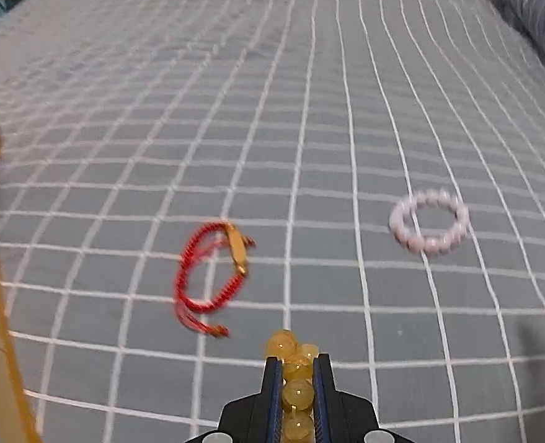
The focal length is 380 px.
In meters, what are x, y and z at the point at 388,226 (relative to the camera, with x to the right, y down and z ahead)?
(0.088, 0.003, 0.282)

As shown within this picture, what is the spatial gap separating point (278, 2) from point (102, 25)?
37.6cm

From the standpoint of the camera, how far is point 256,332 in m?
0.22

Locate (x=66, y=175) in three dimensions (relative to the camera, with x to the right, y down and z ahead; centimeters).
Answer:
(-19.3, -4.9, 32.1)

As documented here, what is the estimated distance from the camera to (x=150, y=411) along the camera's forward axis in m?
0.18

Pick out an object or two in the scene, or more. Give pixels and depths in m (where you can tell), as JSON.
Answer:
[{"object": "loose bead bracelet", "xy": [429, 229]}, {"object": "cord bracelet", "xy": [209, 276]}, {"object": "clumped bead bracelet", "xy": [298, 393]}, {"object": "bed", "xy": [360, 89], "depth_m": 0.472}]

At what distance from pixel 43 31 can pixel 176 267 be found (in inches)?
31.95

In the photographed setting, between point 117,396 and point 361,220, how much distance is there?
0.21 m

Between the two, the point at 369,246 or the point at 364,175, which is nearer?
the point at 369,246

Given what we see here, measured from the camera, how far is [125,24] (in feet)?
2.21

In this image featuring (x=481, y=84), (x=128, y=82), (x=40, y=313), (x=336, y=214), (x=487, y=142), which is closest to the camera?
(x=40, y=313)

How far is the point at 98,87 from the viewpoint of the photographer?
1.546ft

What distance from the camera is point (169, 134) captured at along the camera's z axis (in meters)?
0.37

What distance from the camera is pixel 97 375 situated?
194 mm

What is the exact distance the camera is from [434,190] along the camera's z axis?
12.61 inches

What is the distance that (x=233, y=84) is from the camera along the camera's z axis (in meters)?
0.46

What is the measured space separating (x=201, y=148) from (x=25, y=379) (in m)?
0.25

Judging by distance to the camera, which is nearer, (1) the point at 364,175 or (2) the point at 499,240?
(2) the point at 499,240
